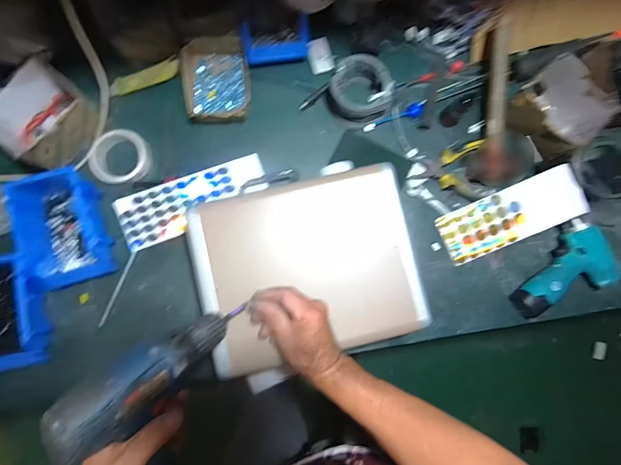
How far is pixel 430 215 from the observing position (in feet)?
2.219

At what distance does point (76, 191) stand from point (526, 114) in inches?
30.51

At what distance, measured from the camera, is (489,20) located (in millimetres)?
641

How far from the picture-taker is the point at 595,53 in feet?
1.974

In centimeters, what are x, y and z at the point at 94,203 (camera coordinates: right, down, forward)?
(-38.7, -5.2, 64.6)

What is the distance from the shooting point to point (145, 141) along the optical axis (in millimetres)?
664

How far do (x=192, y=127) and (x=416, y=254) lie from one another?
19.13 inches

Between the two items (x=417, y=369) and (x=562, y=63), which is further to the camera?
(x=417, y=369)

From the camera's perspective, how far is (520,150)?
68.5 centimetres

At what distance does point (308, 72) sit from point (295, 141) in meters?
0.136

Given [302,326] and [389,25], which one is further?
[389,25]

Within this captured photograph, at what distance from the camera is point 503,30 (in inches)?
23.46

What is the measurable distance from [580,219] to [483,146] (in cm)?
21.7

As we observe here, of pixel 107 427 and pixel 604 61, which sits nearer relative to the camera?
pixel 107 427

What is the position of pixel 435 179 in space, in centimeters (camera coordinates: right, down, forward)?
(23.8, -10.1, 67.2)

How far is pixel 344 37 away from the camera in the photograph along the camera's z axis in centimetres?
67.6

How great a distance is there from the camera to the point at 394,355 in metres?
1.658

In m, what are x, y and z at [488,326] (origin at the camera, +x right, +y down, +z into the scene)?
(0.335, 0.177, 0.664)

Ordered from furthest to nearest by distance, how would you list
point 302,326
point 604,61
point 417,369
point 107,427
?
point 417,369 → point 604,61 → point 302,326 → point 107,427

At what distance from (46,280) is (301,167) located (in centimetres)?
48.5

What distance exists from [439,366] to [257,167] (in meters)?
1.403

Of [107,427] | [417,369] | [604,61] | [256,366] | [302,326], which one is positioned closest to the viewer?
[107,427]

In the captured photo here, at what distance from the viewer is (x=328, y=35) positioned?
68.5 centimetres
